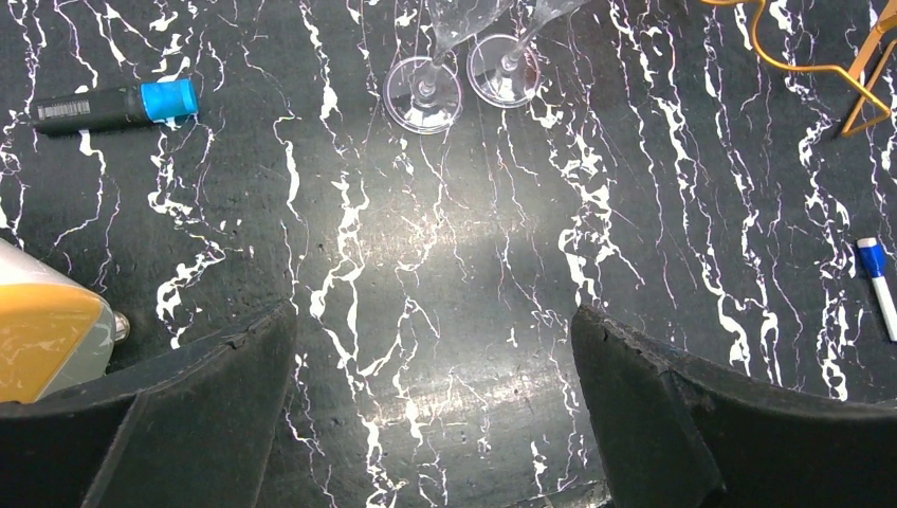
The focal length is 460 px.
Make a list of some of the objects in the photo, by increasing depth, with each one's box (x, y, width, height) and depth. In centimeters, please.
1. black and blue marker: [31, 78, 167, 57], 32.5 cm
2. clear wine glass: [384, 0, 129, 134], 38.5 cm
3. clear wine glass: [468, 0, 121, 108], 40.4 cm
4. white and blue marker: [857, 238, 40, 104], 45.5 cm

